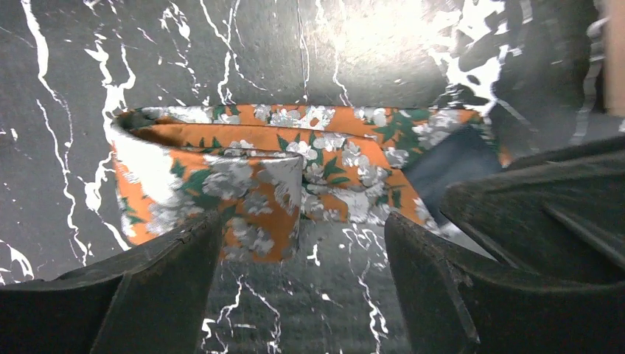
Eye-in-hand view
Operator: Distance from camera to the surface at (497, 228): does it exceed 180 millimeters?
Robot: no
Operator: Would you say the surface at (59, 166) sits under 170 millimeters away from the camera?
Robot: no
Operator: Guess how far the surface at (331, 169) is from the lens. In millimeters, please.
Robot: That's 186 millimeters.
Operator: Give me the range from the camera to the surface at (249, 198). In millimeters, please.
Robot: Maybe 156 millimeters.
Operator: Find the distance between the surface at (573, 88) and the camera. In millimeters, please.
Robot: About 178 millimeters from the camera.
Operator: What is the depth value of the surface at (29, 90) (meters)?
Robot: 0.201 meters from the camera.
